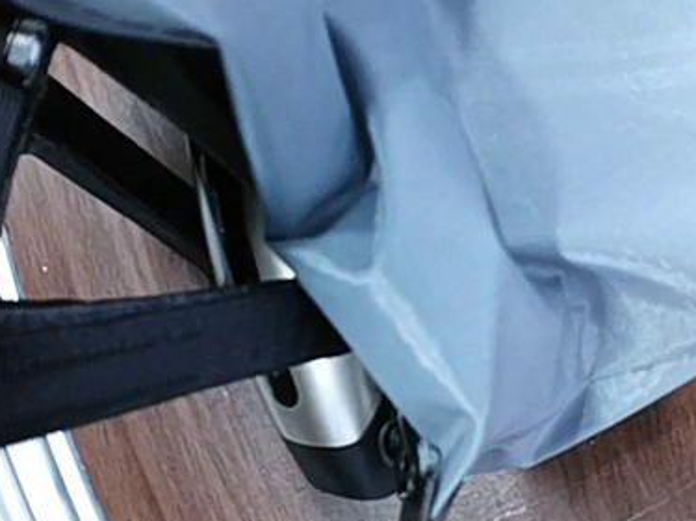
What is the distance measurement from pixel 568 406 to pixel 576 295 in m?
0.016

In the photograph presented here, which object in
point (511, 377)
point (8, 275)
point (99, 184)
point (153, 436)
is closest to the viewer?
point (511, 377)

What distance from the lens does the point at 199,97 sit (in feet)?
0.240

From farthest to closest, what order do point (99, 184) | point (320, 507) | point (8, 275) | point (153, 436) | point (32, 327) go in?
1. point (8, 275)
2. point (153, 436)
3. point (320, 507)
4. point (99, 184)
5. point (32, 327)

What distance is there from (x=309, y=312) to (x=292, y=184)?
0.052 ft

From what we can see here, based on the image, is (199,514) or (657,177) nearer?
(657,177)

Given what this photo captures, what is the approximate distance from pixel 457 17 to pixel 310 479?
8.1 cm

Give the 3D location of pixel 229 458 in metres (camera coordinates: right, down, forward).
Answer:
(-0.031, 0.050, 0.154)

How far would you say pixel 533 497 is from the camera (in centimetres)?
12.0

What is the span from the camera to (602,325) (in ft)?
0.285

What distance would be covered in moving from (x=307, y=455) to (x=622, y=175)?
6.7 cm

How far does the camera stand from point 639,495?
0.110 metres

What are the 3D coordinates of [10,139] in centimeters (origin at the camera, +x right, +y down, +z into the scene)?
(-2.9, -1.0, 4.8)

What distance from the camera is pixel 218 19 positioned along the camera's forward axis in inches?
2.49

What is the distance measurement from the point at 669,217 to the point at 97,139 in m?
0.098

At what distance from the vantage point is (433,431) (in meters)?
0.071

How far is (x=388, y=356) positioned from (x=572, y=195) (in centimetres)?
3.7

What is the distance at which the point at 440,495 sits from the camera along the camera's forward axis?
7.2 centimetres

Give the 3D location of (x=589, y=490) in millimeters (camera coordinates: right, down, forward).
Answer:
(48, 46, 115)

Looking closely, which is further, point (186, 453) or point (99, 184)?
point (186, 453)

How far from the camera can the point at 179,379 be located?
63 millimetres

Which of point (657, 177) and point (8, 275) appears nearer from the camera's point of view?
point (657, 177)

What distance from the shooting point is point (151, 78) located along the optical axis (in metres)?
0.070
